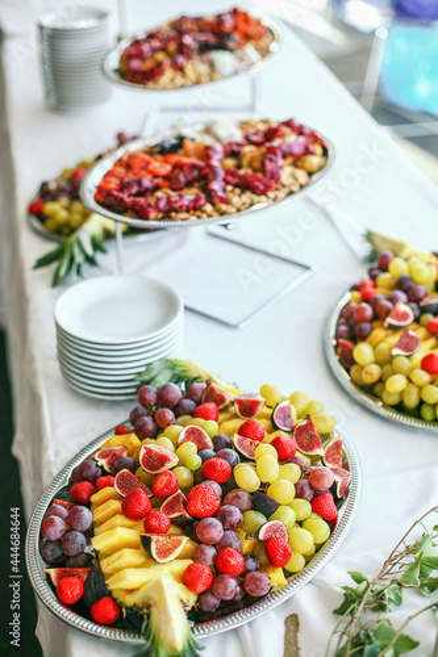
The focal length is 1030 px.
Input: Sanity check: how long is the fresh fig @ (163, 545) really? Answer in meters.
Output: 0.05m
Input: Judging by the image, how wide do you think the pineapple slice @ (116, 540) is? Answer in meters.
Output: 0.06m
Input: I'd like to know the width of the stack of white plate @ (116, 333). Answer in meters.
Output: 0.21m
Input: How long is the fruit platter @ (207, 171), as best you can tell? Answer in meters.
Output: 0.45m
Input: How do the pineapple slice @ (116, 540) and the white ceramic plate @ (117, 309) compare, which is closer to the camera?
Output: the pineapple slice
